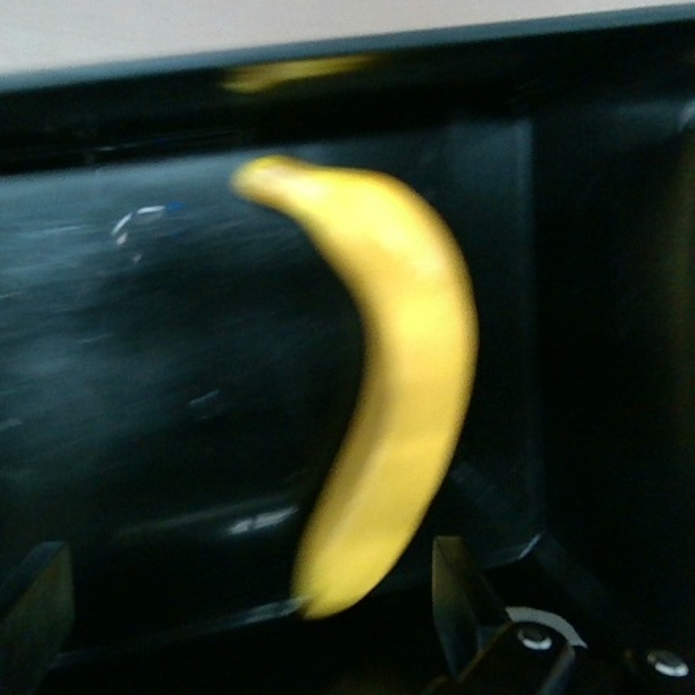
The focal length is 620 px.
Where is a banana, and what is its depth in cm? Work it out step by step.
Location: (401, 393)
Endpoints: (343, 169), (399, 558)
Apparent span = √((399 − 343)² + (558 − 169)²) = 393 px
Real span ≈ 15.9 cm
Depth = focal length × real span / apparent span = 620 × 15.9 / 393 = 25.1 cm
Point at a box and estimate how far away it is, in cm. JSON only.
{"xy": [19, 330], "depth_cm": 23.8}
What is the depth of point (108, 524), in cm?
26.3
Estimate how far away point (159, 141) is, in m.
0.231
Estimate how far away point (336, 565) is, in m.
0.250
